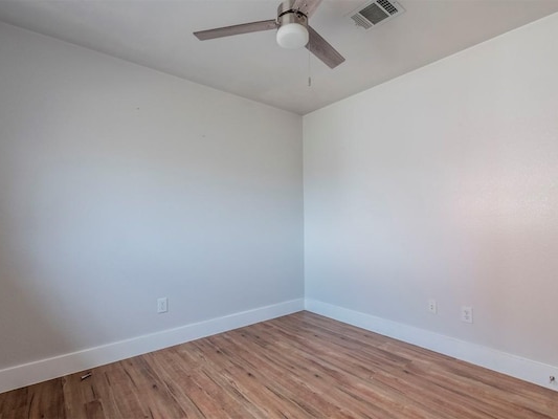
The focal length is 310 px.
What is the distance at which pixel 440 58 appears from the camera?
97.5 inches

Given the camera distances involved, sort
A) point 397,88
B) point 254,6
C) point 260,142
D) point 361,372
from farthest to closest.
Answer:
point 260,142 > point 397,88 > point 361,372 > point 254,6

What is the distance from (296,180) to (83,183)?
2.20 m

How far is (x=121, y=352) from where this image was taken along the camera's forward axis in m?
2.44

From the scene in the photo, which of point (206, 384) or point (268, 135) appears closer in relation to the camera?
point (206, 384)

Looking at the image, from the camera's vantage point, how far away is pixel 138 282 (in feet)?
8.36

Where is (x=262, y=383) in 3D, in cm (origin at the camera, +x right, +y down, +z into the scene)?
(-11, 116, 206)

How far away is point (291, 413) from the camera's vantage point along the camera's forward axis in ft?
5.73

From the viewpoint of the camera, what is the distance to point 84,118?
7.62ft

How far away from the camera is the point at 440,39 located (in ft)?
7.27

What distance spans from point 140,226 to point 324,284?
2026 mm

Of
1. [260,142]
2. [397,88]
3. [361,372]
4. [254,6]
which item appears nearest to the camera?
[254,6]

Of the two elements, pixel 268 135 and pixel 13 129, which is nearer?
pixel 13 129

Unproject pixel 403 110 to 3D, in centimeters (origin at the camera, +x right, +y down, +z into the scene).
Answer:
(112, -89, 277)

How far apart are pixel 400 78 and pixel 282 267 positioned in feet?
7.42

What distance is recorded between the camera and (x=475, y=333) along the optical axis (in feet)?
7.55

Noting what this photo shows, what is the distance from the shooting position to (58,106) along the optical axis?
2223 millimetres

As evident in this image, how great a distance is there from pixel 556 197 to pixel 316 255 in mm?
2200

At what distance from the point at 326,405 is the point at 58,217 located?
2181 mm

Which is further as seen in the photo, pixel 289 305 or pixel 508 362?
pixel 289 305

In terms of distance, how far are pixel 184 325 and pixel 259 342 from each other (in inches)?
26.9

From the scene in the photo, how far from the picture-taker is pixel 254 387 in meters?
2.02

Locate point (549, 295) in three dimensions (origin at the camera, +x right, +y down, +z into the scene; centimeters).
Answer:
(174, 56, 197)
